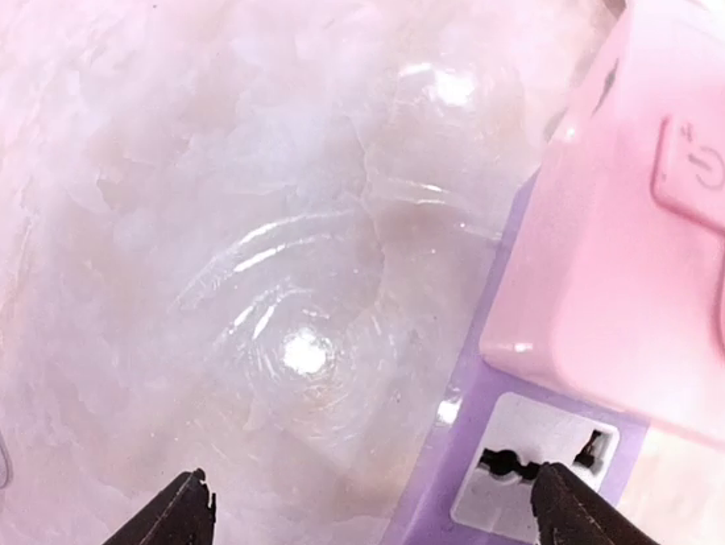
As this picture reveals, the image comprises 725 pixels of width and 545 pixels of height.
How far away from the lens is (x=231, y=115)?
0.15 m

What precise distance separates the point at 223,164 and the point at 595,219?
0.417 ft

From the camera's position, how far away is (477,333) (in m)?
0.13

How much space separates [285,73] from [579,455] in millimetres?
146

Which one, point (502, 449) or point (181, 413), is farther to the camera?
point (181, 413)

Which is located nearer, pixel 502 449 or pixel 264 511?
pixel 502 449

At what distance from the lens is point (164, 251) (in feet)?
0.48

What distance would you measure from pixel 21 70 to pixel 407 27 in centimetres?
18.1

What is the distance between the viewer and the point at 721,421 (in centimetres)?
4.1

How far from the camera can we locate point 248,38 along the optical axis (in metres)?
0.15

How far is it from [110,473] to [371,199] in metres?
0.13

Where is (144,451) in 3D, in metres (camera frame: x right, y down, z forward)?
(-0.073, 0.060, 0.137)

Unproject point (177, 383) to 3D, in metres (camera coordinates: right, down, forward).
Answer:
(-0.059, 0.036, 0.139)

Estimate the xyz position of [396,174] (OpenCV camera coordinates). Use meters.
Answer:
(0.010, -0.030, 0.141)

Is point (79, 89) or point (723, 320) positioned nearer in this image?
point (723, 320)

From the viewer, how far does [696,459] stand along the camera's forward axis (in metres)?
0.12

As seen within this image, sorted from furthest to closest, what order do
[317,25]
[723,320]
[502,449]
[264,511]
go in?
[317,25] → [264,511] → [502,449] → [723,320]

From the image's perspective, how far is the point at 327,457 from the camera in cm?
13.2

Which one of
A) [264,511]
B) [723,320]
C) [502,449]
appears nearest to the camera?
[723,320]

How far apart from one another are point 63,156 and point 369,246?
0.13m

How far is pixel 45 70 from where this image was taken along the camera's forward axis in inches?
6.47

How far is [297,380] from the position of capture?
0.14m

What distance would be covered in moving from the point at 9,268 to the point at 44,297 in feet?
0.08
